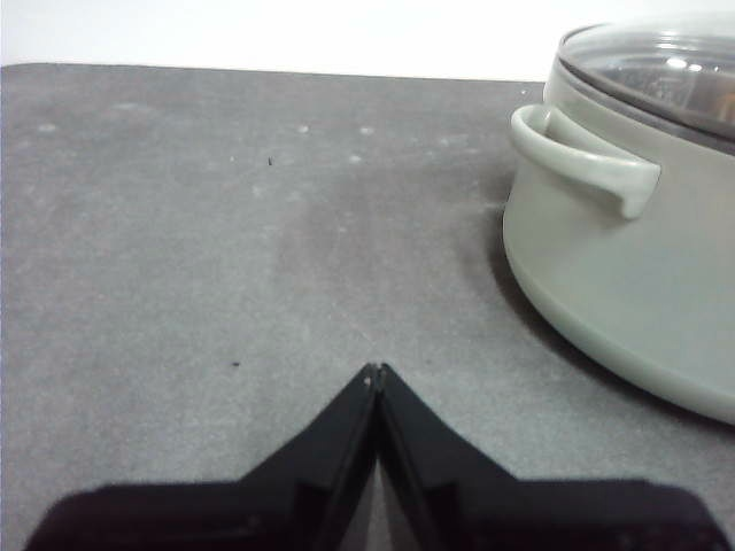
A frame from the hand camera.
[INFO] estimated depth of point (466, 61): 703 mm
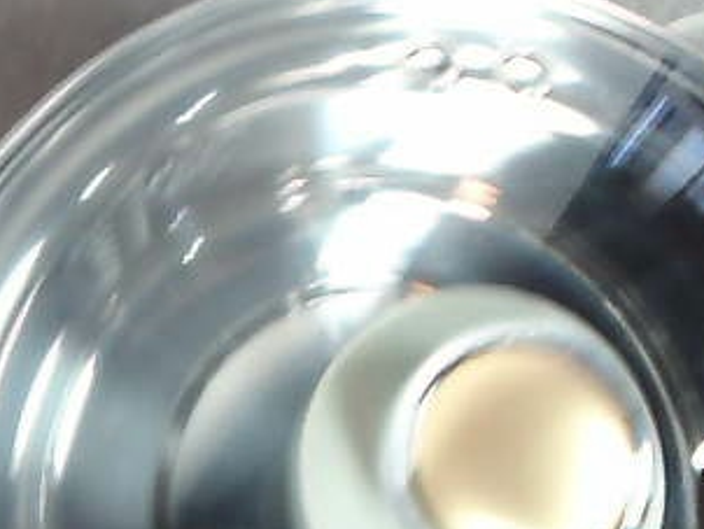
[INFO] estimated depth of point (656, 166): 286 mm
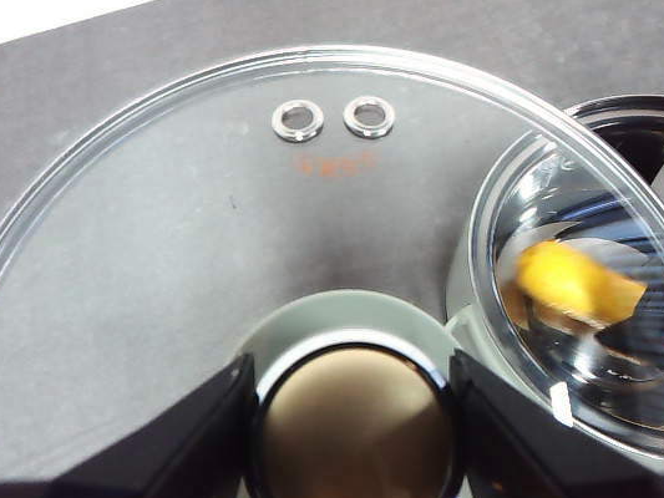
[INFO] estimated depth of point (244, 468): 114 mm
